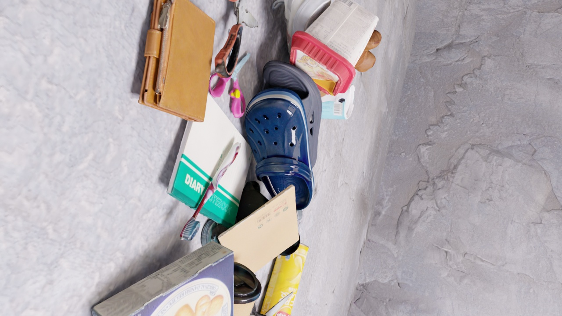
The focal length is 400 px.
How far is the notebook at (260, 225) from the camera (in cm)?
71.2
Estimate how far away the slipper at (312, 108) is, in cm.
74.1
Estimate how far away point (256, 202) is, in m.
0.756
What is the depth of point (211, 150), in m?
0.595
